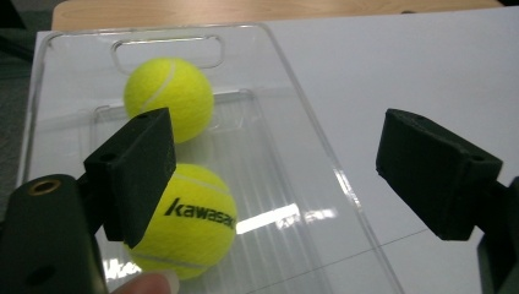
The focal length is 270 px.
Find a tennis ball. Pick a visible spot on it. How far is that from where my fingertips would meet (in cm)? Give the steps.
Where the fingertips would meet: pixel (271, 135), depth ≈ 10.8 cm
Tennis ball: pixel (167, 83), depth ≈ 18.0 cm
Forward = object depth − fingertip depth = 18.0 − 10.8 = 7.2 cm
Right of the fingertips ≈ -6.8 cm
Down from the fingertips ≈ -3.8 cm
Total distance = √(forward² + right² + down²) = √(7.2² + (-6.8)² + (-3.8)²) = 10.6 cm
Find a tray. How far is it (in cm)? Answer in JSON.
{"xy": [262, 145], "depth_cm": 24.1}
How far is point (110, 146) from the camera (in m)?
0.074
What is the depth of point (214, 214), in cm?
15.2
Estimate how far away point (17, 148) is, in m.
0.896
